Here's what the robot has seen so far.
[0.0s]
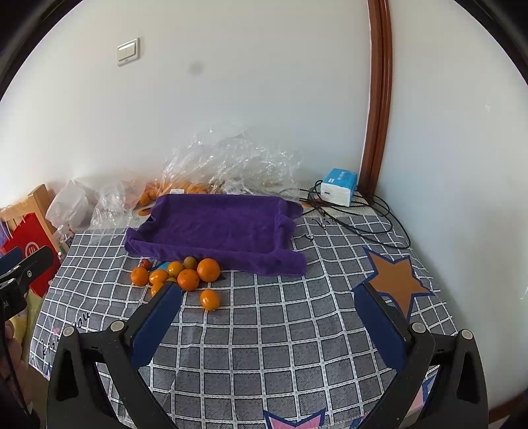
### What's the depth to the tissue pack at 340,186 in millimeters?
Approximately 523 millimeters

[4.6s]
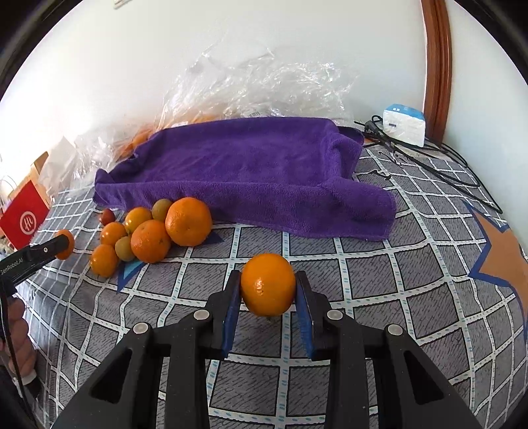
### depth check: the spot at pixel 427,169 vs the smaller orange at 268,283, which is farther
The spot at pixel 427,169

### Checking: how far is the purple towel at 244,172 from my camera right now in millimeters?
Approximately 241 millimeters

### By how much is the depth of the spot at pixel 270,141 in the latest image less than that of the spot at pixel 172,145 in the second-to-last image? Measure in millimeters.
266 millimeters

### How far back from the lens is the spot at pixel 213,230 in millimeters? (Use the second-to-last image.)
Approximately 454 millimeters

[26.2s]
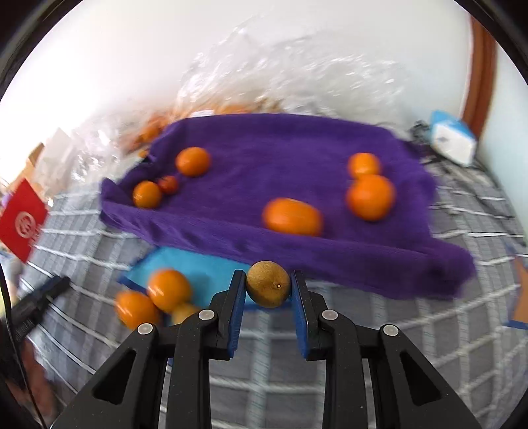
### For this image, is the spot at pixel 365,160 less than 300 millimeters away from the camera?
Yep

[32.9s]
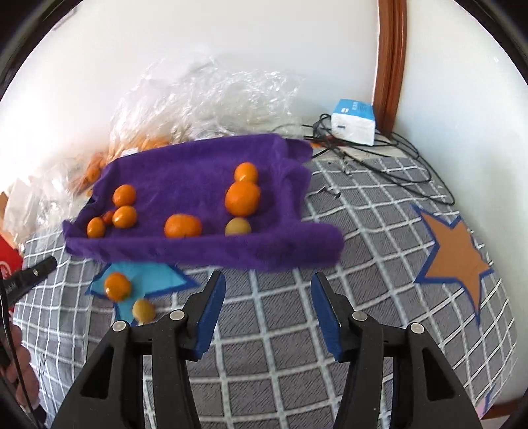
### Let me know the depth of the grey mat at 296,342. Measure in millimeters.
Approximately 152 millimeters

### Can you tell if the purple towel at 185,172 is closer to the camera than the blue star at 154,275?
Nope

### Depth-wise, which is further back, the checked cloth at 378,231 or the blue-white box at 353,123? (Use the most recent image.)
The blue-white box

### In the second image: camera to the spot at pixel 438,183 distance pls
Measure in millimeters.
Approximately 204 millimeters

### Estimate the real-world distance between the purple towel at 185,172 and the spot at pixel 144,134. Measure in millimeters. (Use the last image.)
Approximately 175 millimeters

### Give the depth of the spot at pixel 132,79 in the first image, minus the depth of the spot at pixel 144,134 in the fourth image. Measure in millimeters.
66 millimeters

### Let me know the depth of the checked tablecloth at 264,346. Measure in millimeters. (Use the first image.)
Approximately 253 millimeters

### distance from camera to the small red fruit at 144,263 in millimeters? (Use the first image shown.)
Approximately 353 millimeters

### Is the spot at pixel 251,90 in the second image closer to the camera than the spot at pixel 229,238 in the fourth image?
Nope

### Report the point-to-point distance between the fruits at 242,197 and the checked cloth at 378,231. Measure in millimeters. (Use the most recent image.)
Approximately 163 millimeters

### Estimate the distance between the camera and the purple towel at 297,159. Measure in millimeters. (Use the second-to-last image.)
Approximately 238 millimeters

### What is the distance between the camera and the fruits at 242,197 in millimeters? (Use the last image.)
Approximately 217 millimeters

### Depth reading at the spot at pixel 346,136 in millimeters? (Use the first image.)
Approximately 602 millimeters

